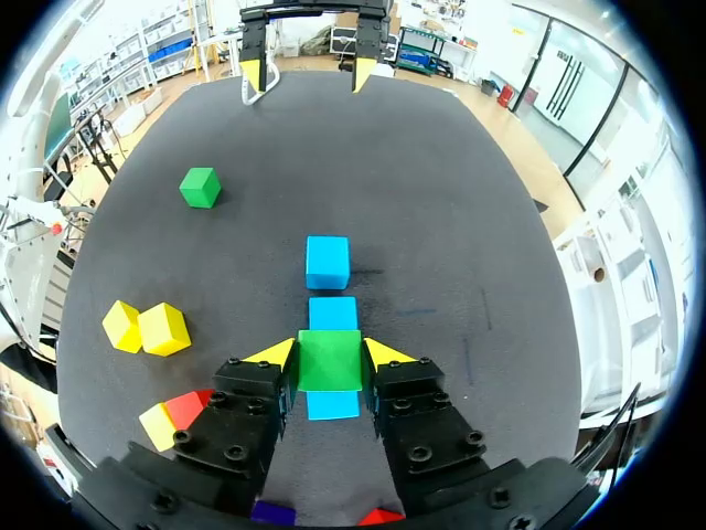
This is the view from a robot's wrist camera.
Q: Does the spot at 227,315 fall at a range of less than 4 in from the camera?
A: Nope
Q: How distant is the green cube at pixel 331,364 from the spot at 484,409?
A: 5.7 in
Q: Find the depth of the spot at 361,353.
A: 4.3 in
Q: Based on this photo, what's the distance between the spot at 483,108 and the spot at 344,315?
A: 139.8 in
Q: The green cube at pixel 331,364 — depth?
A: 4.2 in
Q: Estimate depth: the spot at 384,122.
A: 12.0 in
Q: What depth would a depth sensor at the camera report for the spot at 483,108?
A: 88.3 in
